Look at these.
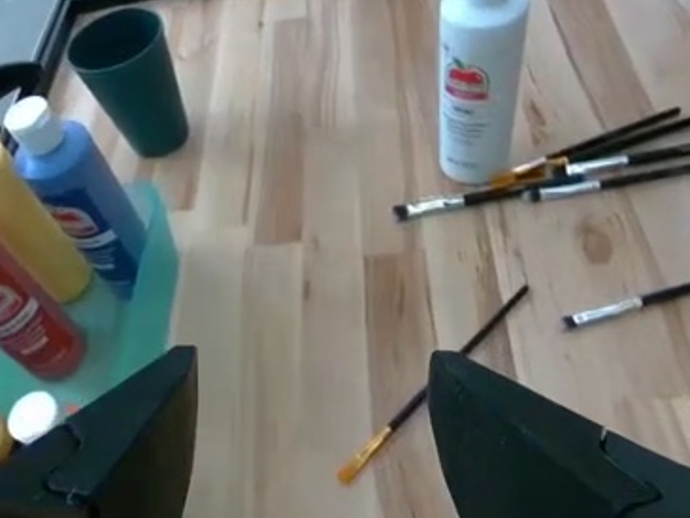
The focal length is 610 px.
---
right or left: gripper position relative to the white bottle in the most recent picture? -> Left
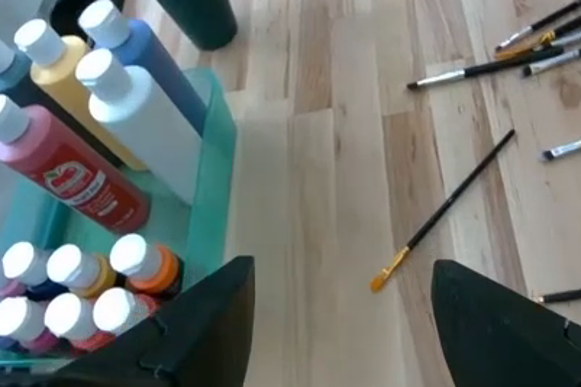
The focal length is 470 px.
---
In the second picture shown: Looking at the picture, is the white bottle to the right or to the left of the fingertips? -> Left
